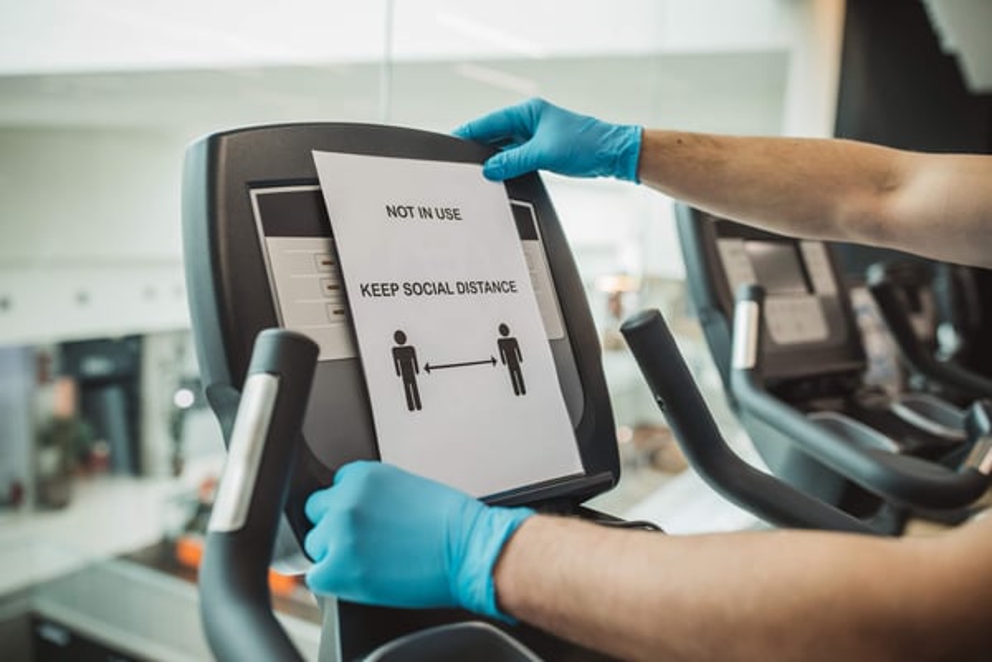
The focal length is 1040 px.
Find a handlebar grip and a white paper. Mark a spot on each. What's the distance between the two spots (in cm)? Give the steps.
Handlebar grip: pixel (713, 442), depth: about 95.5 cm
White paper: pixel (447, 325), depth: about 85.1 cm
Offset across the image: about 26.3 cm
Depth offset = 95.5 - 85.1 = 10.4 cm
Total distance = sqrt(offset across the image^2 + depth offset^2) = sqrt(26.3^2 + 10.4^2) = 28.3 cm
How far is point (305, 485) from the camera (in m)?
0.76
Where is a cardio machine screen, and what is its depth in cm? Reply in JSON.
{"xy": [324, 280], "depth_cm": 81.0}
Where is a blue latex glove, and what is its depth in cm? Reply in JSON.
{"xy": [405, 542], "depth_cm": 74.0}
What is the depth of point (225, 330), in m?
0.76
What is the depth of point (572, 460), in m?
0.89
